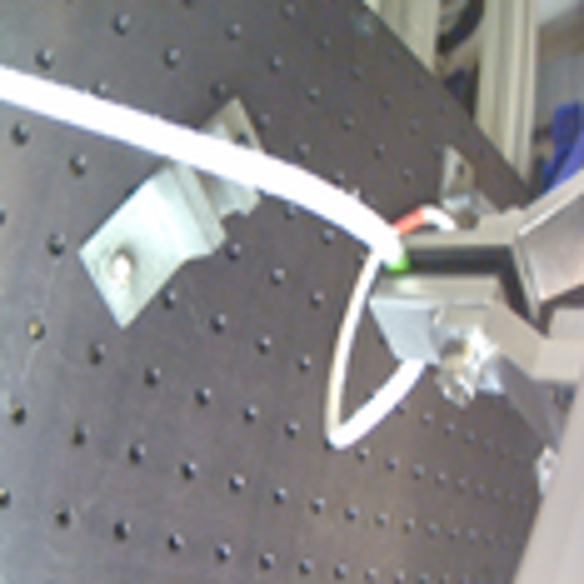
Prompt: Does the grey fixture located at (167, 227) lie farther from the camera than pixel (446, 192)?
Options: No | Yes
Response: No

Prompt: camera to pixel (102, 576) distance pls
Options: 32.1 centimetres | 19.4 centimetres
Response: 19.4 centimetres

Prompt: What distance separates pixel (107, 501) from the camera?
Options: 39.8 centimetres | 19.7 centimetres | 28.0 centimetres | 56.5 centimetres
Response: 19.7 centimetres

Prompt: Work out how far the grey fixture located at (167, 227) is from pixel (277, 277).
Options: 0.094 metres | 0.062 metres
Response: 0.062 metres

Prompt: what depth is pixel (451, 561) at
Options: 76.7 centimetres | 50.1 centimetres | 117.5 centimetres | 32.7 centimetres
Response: 32.7 centimetres

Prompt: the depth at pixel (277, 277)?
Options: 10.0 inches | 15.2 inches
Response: 10.0 inches

